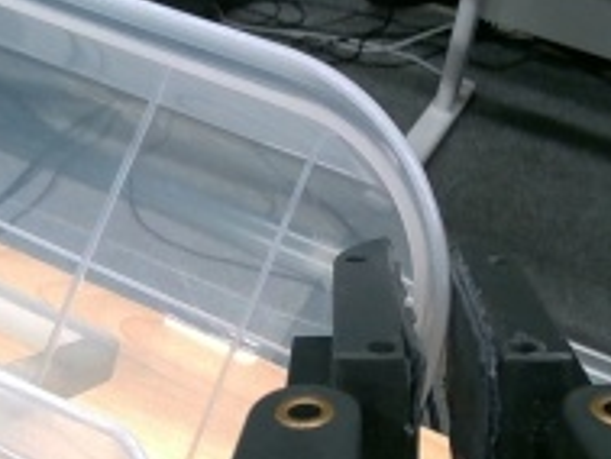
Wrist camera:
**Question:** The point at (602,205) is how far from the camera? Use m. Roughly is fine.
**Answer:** 1.43 m, roughly.

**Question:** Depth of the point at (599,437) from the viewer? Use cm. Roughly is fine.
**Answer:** 6 cm.

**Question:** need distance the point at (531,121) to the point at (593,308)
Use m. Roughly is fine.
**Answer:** Somewhere around 0.55 m.

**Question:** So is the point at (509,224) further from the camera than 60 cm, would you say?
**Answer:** yep

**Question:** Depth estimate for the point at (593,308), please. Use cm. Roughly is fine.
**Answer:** 123 cm, roughly.

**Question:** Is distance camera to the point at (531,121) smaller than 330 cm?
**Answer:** yep

